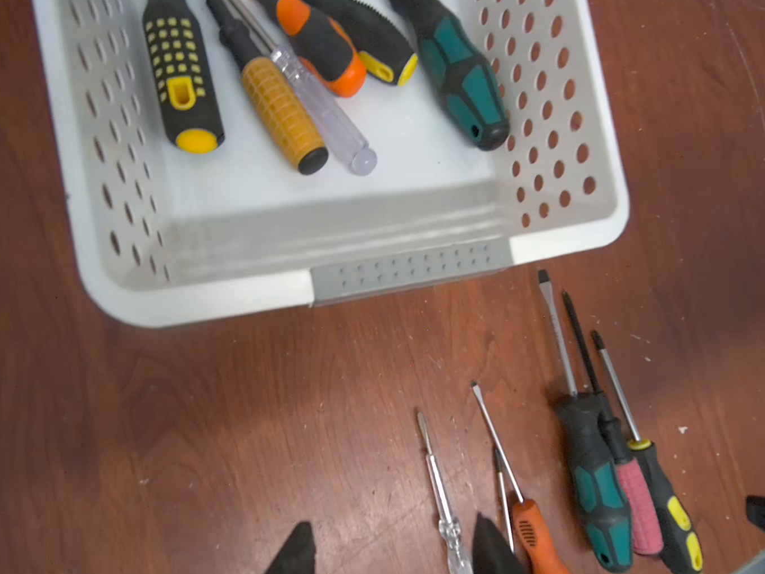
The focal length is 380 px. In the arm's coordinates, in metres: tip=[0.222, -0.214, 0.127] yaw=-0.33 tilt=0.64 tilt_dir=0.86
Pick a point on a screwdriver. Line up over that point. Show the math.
Screwdriver: pixel (456, 65)
Where the gripper would land: (336, 442)
Offset right in the image ≈ 0.059 m
Offset up in the image ≈ 0.195 m
Image right, in the arm's axes = (cos(yaw), sin(yaw)) = (cos(-0.33), sin(-0.33)) = (0.946, -0.324)
Image up, in the arm's axes = (-sin(yaw), cos(yaw)) = (0.324, 0.946)
Move = offset right × image right + offset up × image up = 0.059 × (0.946, -0.324) + 0.195 × (0.324, 0.946) = (0.119, 0.165) m
Goal = tip + move = (0.222, -0.214) + (0.119, 0.165) = (0.341, -0.049) m
Distance to move = √(0.119² + 0.165²) = 0.203 m
Already lined up (within 0.02 m)? 0.203 ≥ 0.02, so no
